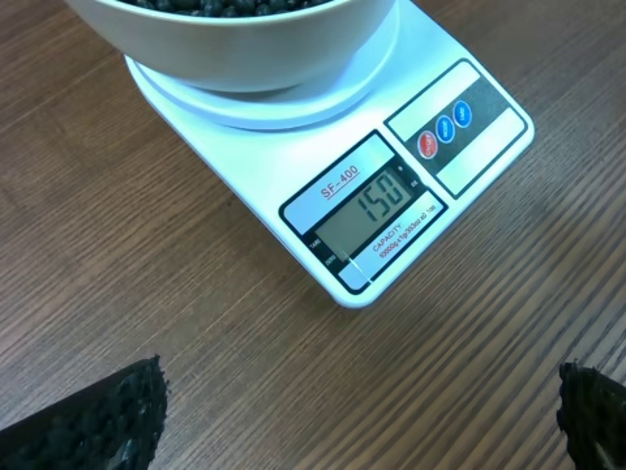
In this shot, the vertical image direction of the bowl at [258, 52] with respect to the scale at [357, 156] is up.
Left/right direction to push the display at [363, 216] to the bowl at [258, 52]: left.
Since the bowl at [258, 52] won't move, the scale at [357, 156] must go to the left in the image to meet it.
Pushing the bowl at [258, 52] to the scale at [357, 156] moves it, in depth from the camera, farther
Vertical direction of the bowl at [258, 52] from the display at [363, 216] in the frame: up
